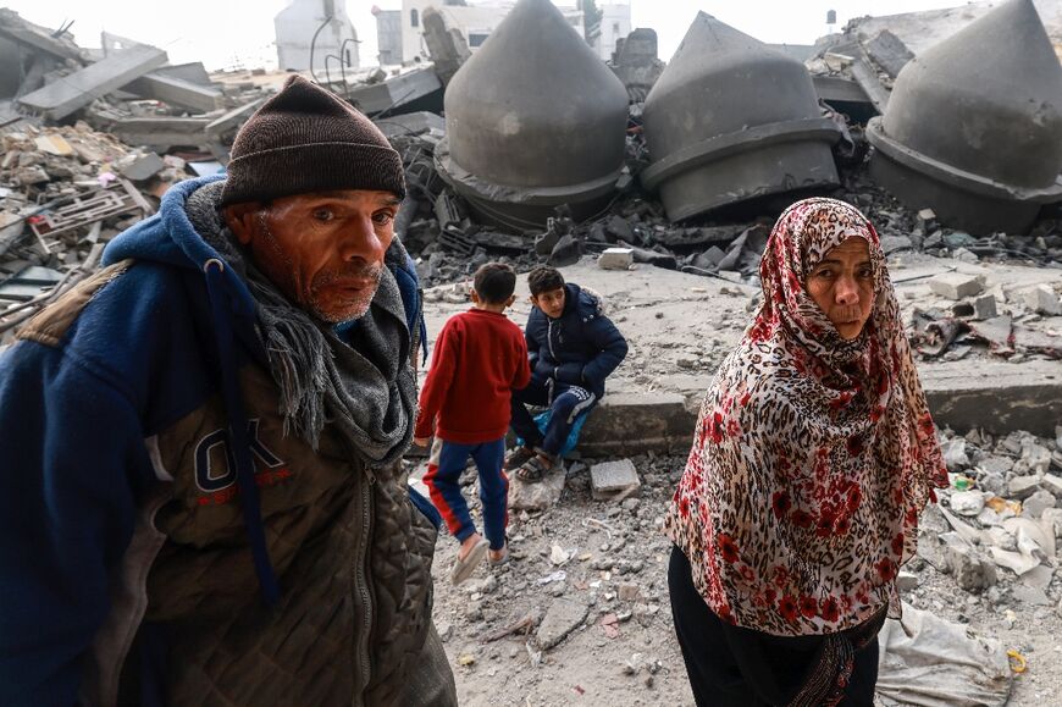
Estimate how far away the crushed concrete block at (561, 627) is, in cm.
285.4
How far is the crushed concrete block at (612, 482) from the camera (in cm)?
367.4
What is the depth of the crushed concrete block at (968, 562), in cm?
281.8
